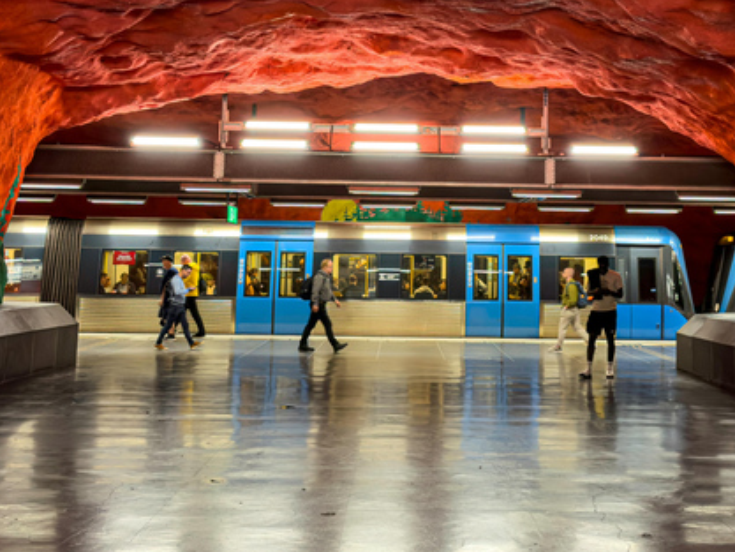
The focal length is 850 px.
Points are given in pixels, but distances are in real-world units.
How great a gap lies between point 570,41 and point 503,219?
53.1 ft

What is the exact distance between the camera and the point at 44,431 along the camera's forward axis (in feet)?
23.1

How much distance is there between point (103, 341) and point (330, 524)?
45.5 ft

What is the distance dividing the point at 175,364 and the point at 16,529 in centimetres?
845

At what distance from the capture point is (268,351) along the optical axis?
15263mm

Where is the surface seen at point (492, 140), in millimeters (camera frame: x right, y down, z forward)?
(2337, -2560, 16075)

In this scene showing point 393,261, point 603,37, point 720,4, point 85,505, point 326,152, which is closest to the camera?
point 85,505

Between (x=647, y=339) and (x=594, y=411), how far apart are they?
12283mm

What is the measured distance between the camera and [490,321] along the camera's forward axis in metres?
20.2

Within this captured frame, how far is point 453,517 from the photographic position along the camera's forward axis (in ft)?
15.5

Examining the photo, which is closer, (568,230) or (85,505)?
(85,505)

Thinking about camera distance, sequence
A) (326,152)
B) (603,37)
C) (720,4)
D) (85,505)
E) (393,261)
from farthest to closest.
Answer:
(393,261), (326,152), (603,37), (720,4), (85,505)

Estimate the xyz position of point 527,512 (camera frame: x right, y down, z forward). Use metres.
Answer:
(0.88, 1.30, 4.87)

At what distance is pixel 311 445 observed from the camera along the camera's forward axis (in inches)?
264

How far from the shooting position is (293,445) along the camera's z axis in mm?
6696

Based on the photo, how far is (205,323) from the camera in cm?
1979

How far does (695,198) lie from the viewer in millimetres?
17626

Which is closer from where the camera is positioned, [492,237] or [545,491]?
[545,491]

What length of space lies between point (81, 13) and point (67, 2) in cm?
31

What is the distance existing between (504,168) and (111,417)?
32.2 feet

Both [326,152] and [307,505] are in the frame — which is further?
[326,152]

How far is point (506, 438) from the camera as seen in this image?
7235 millimetres

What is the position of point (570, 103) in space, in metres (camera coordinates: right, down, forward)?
(3.89, -3.34, 16.54)
